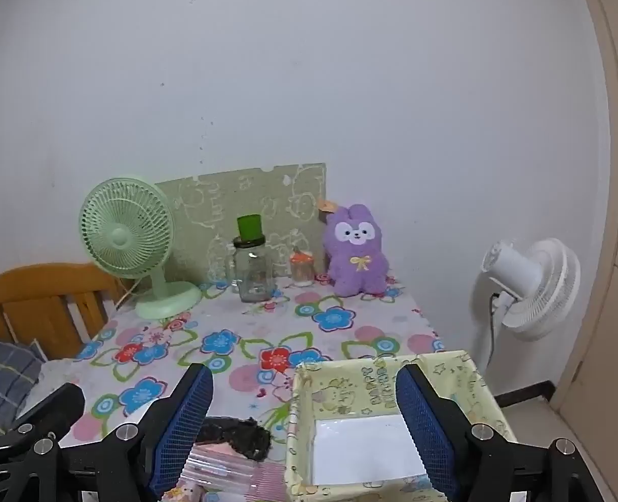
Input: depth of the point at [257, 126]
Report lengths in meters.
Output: Around 0.699 m.
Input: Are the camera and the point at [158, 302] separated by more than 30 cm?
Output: Yes
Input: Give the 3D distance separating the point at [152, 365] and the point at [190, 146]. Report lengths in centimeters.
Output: About 51.3 cm, straight-line.
